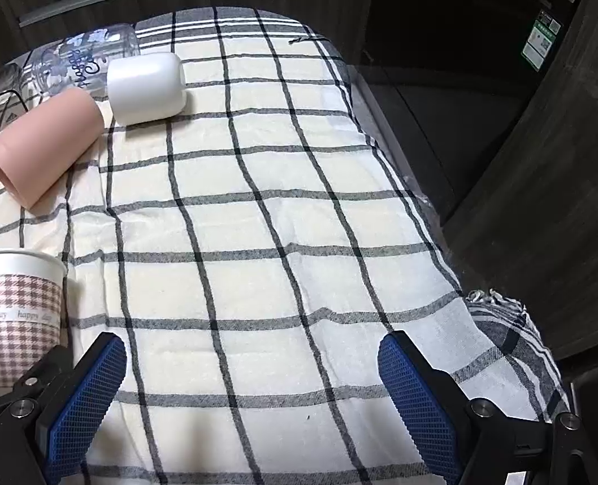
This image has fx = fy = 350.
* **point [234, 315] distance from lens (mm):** 218
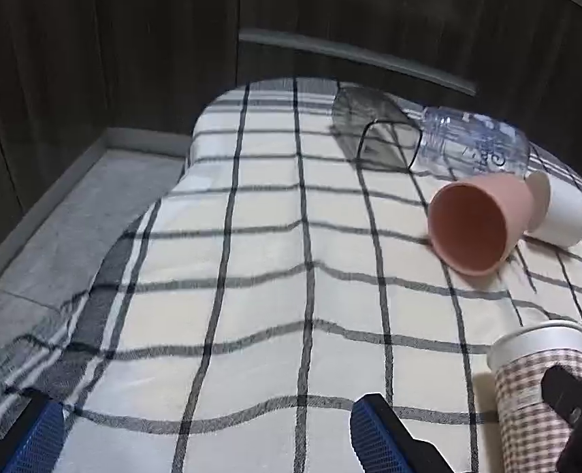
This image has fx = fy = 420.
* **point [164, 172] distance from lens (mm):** 1138
